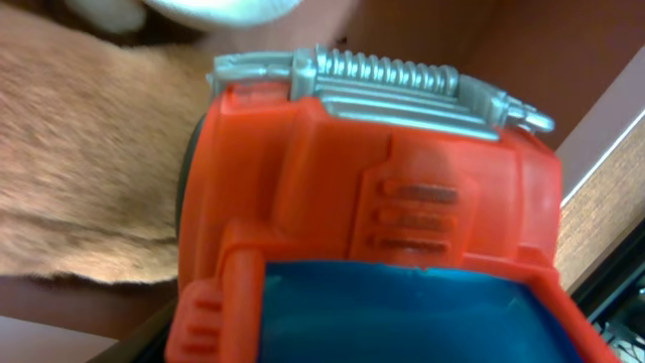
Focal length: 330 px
Which is nearer to the camera, would you say: pixel (129, 269) or pixel (492, 205)?
[a] pixel (129, 269) [b] pixel (492, 205)
b
In terms of distance to the camera, which is greater: pixel (606, 253) or pixel (474, 218)?
[a] pixel (606, 253) [b] pixel (474, 218)
a
What distance is pixel (167, 190) from the camera at in inches? Roughly is fine.
3in
Of pixel (270, 208) and pixel (165, 265), which one is farther from the camera?
[a] pixel (270, 208) [b] pixel (165, 265)
b
How far is pixel (129, 269) away from pixel (474, 218)?
[a] 4in [b] 6in [c] 2in [d] 1in
a
Measure how far pixel (167, 190) and pixel (606, 253) are from each other.
[a] 13in [b] 24in [c] 44in
a
